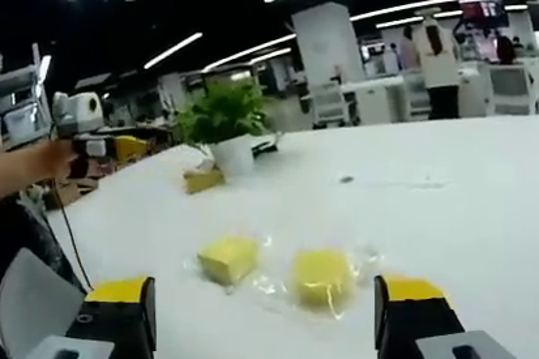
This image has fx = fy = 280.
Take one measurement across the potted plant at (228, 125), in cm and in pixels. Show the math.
Physical span: about 25.7 cm
Edge pixels: (210, 147), (258, 91)
Span in the image = sqrt((258 - 210)^2 + (147 - 91)^2) = 74 px
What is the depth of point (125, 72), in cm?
510.8
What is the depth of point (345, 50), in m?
5.144
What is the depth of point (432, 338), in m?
0.055
